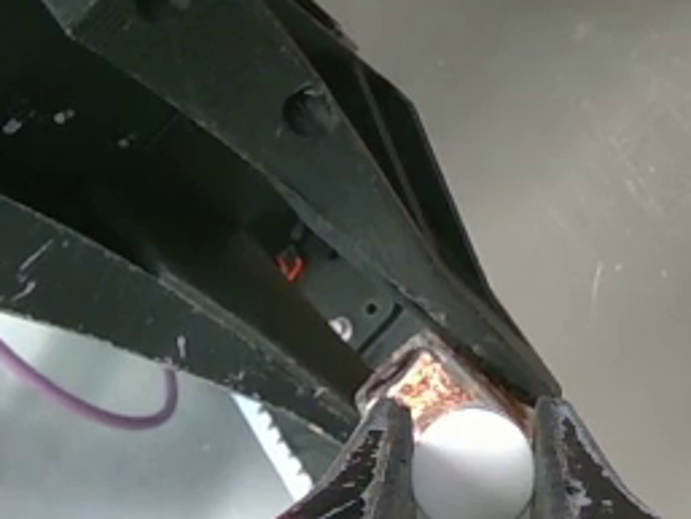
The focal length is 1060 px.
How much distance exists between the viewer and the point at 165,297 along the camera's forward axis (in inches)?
7.31

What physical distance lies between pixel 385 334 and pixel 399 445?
8.3cm

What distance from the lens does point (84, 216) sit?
7.33 inches

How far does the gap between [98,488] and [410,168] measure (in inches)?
19.52

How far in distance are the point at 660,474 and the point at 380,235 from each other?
0.321 meters

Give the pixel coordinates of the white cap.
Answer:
[471,463]

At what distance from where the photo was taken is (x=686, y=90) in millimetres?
477

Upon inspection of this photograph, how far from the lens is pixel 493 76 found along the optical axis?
1.772 ft

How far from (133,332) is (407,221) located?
5.1 centimetres

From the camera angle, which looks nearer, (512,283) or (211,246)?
(211,246)

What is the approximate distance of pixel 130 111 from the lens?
18.9cm

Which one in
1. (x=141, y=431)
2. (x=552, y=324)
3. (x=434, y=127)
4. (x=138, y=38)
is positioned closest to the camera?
(x=138, y=38)

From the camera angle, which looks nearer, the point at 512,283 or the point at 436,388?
the point at 436,388

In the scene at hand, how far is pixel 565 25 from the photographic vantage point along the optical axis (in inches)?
20.44

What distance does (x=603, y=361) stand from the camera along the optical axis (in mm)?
484

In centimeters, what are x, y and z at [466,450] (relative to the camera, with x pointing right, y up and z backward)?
(1.4, -2.2, -12.1)

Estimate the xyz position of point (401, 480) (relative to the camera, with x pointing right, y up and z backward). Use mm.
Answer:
(6, -24, -113)

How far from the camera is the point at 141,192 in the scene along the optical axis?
0.671ft
